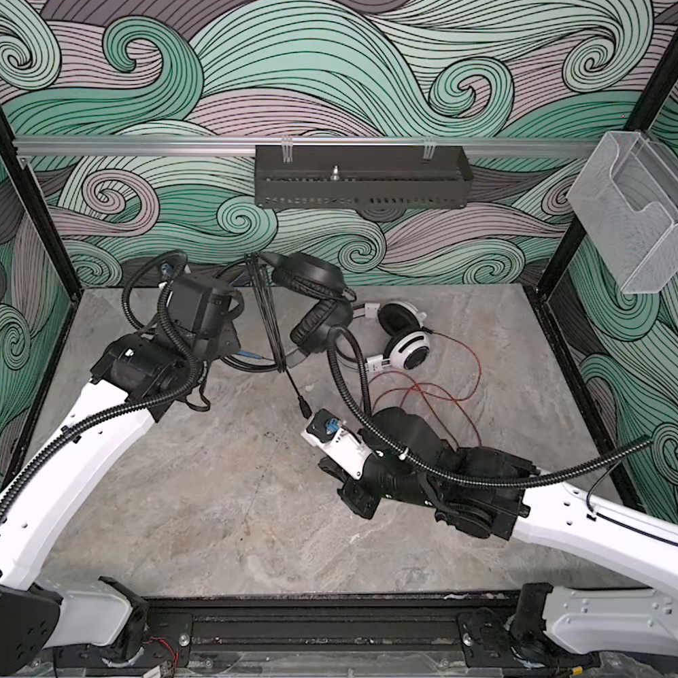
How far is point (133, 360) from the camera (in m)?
0.49
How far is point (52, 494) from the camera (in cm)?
42.2
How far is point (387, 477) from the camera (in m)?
0.59
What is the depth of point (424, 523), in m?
0.87
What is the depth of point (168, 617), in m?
0.76
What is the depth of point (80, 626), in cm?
55.1
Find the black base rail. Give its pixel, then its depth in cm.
(491, 623), 76.2 cm
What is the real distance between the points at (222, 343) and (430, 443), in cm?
29.4
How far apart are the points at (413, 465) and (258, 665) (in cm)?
46.2
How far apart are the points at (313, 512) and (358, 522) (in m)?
0.08
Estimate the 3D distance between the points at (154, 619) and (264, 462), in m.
0.31
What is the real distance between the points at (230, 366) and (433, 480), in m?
0.33
